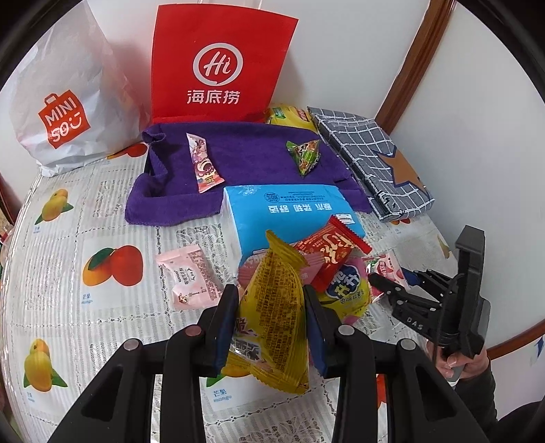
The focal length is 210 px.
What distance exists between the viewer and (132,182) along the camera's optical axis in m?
0.27

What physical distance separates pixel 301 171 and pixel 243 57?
233 mm

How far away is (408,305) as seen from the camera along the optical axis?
7.10 inches

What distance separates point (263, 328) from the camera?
9.2 centimetres

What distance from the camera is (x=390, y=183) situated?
42.4 centimetres

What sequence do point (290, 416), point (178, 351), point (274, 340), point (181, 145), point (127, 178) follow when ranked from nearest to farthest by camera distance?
point (178, 351) → point (274, 340) → point (290, 416) → point (127, 178) → point (181, 145)

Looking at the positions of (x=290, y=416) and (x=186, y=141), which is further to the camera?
(x=186, y=141)

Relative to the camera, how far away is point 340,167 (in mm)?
366

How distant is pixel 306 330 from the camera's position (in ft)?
0.30

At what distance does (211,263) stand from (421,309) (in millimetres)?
238

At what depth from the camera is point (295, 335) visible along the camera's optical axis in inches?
3.67

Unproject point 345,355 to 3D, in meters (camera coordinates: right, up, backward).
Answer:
(0.027, -0.047, -0.062)

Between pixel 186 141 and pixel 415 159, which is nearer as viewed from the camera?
pixel 186 141

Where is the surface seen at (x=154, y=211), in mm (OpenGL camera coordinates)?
(-136, 14, -218)

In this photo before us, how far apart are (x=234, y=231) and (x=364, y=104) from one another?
64.0 centimetres

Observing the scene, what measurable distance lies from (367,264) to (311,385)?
0.577 feet

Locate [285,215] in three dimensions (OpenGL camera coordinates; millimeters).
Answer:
(13, 6, -215)

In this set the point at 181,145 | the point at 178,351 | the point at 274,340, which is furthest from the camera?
the point at 181,145

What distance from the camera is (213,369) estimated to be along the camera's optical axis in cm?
5.7

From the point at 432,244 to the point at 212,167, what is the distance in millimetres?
461

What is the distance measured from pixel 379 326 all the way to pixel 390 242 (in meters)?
0.16

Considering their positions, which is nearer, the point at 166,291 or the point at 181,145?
the point at 166,291

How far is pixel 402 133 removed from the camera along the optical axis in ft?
1.92
